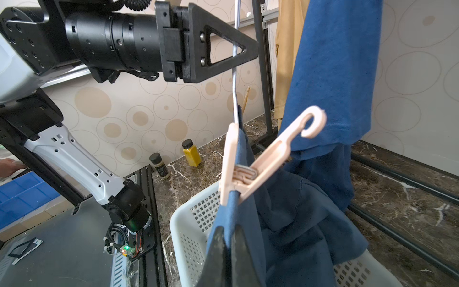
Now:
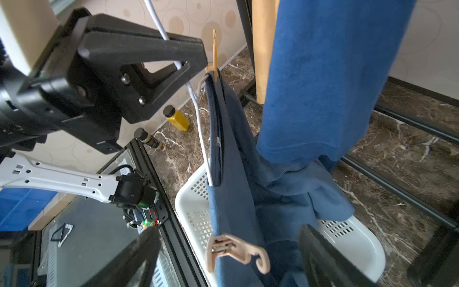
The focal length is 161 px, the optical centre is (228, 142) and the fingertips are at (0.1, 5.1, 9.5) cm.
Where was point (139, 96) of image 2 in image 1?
[203, 56]
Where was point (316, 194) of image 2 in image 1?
[326, 226]
